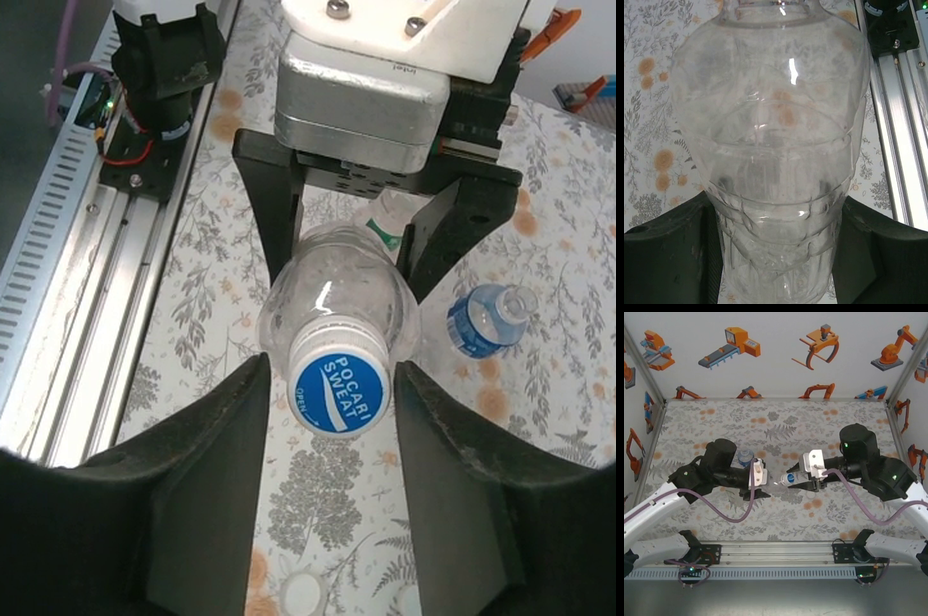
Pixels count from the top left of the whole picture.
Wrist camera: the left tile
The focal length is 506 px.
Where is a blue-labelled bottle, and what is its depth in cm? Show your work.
Position in the image: (485, 322)
Edge pixels: (449, 336), (535, 297)
Apparent size = √((535 − 449)² + (336 − 297)²) = 94 px
Real size ≈ 8.9 cm
Distance = focal length × real size ÷ apparent size = 506 × 8.9 ÷ 94 = 47.9 cm
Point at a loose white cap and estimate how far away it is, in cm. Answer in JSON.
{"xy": [298, 594], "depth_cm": 44.3}
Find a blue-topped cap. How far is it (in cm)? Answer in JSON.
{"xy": [341, 389], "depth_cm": 14.1}
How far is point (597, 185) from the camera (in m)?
0.760
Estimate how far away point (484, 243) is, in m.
0.649
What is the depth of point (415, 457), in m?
0.115
